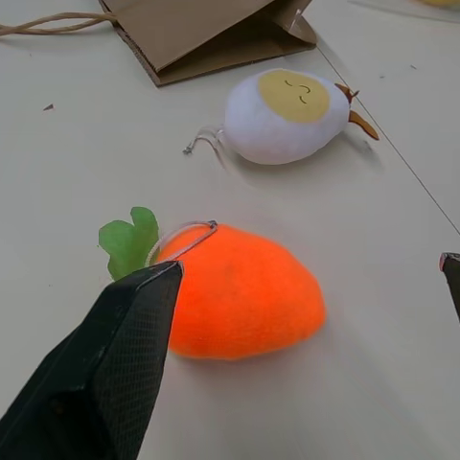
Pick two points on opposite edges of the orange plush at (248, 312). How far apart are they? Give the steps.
Real size: about 5.8 cm
Endpoints: (244, 356), (256, 236)
Size in pixels = sqrt((256 - 244)^2 + (356 - 236)^2) = 121 px
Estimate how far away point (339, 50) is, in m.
0.35
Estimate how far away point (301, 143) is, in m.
0.24
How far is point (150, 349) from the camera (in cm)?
7.9
